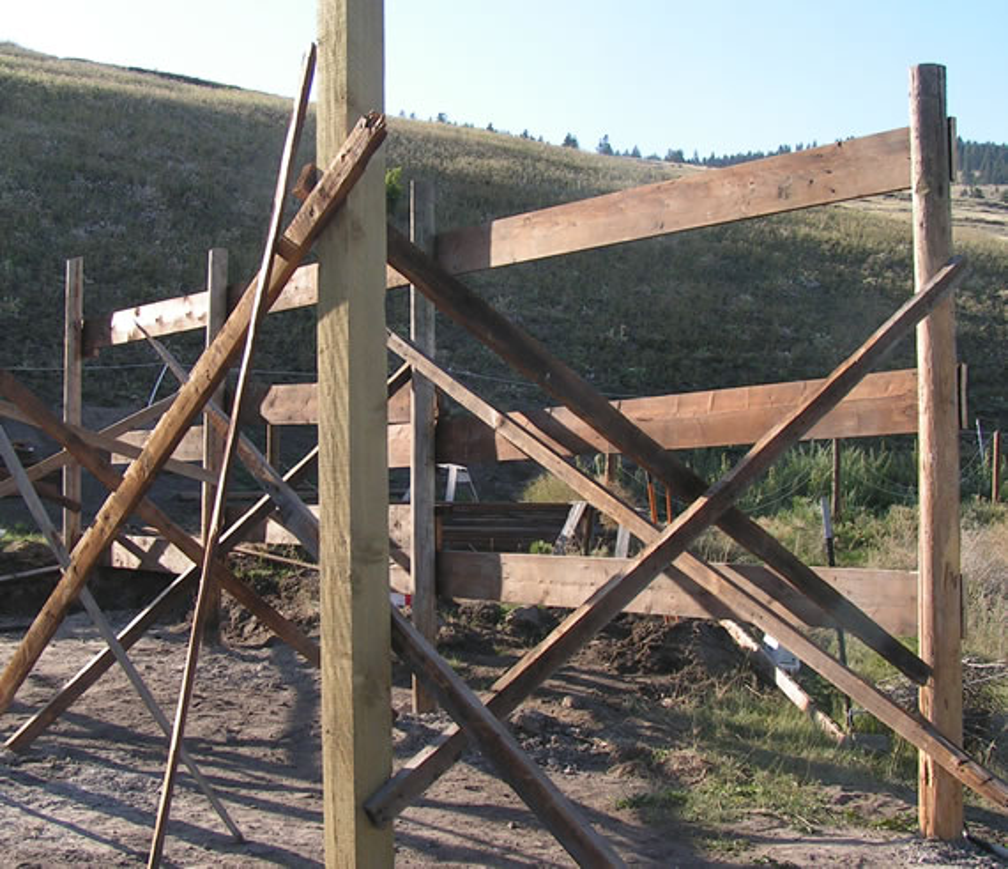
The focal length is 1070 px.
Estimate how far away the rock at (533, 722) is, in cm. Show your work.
Opposite edges: (509, 721), (551, 721)
Real span: about 20.4 cm
Span in the image = 551 - 509 = 42 px
Distance from the camera = focal length * real span / span in the image = 1070 * 20.4 / 42 = 519.7 cm
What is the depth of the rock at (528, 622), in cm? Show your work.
Opposite edges: (505, 622), (557, 622)
Real span: about 36.4 cm
Span in the image = 557 - 505 = 52 px
Distance from the camera = focal length * real span / span in the image = 1070 * 36.4 / 52 = 749.0 cm
